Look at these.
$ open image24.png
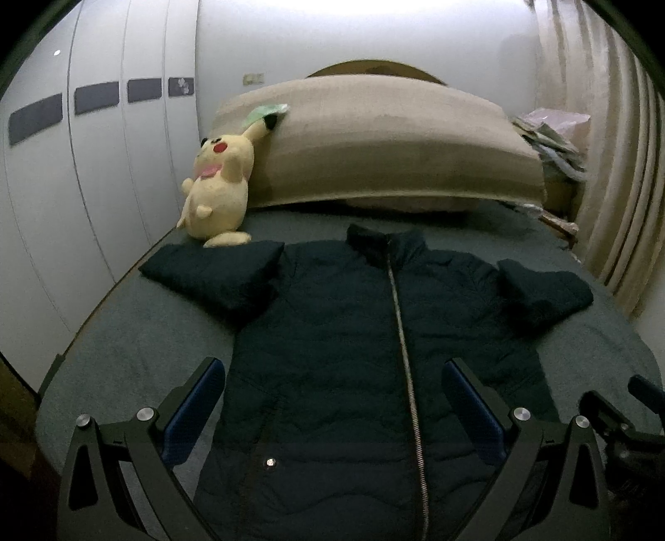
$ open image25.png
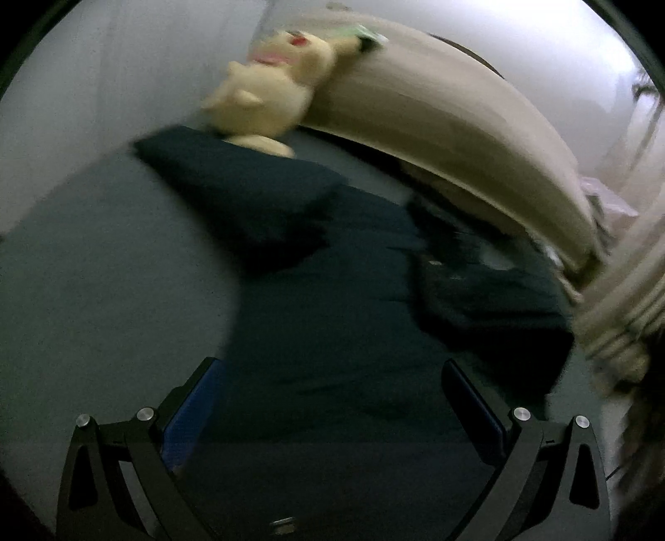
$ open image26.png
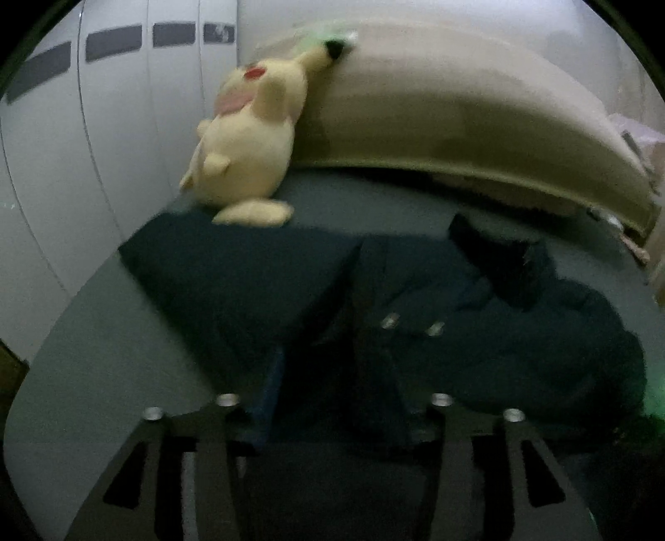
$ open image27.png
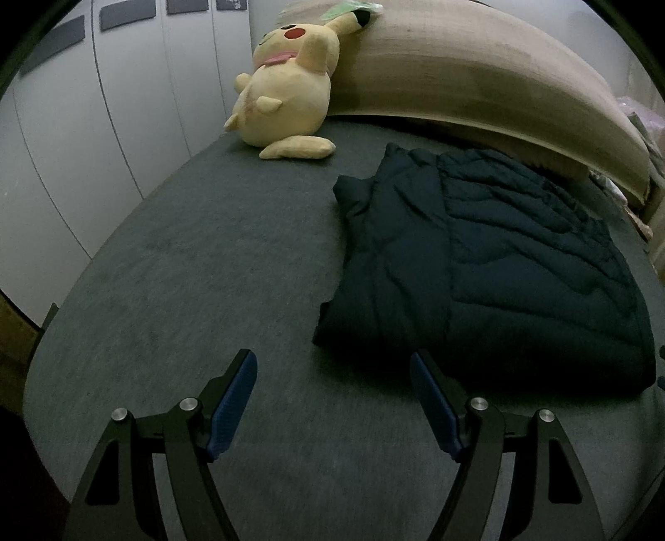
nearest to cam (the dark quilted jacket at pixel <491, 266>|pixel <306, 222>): the dark quilted jacket at pixel <491, 266>
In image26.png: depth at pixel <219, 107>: 314 millimetres
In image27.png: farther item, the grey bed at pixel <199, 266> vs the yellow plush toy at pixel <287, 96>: the yellow plush toy
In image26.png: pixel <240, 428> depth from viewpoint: 70 millimetres
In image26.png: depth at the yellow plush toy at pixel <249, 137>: 297 millimetres
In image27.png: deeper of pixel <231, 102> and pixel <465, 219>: pixel <231, 102>
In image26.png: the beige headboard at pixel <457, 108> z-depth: 343 millimetres
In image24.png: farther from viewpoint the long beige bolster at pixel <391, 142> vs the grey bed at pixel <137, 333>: the long beige bolster
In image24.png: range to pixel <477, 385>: 81 millimetres
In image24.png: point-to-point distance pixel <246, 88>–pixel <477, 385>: 2062 millimetres
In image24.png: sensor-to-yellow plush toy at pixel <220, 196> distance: 523 millimetres
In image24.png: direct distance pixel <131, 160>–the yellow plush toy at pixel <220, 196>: 1105 millimetres
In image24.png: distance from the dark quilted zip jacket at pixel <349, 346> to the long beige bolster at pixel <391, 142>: 556 millimetres
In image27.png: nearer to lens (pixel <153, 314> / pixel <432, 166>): pixel <153, 314>
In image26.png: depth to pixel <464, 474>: 45 millimetres
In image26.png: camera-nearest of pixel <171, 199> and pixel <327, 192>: pixel <327, 192>
